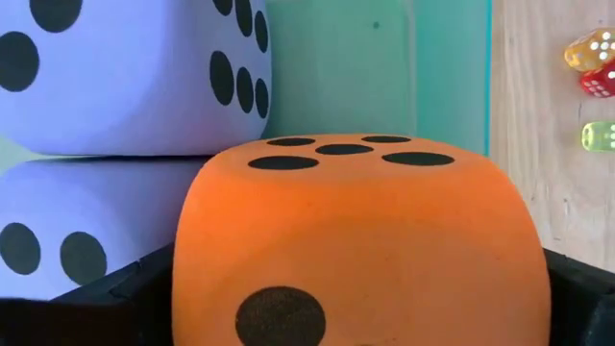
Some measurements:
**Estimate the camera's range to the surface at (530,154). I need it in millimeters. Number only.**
153

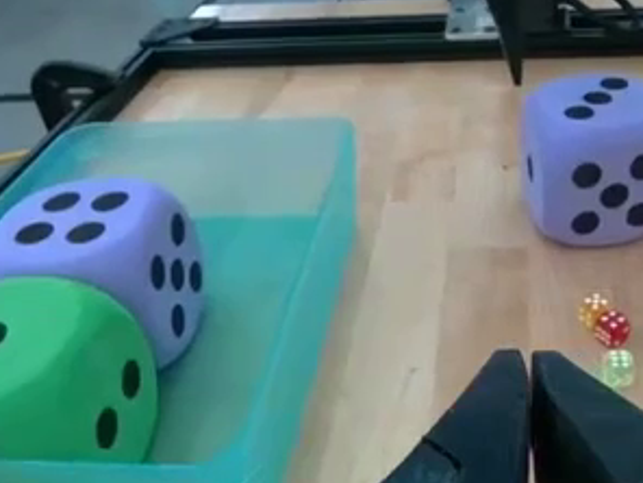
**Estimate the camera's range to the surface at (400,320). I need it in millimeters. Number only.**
378

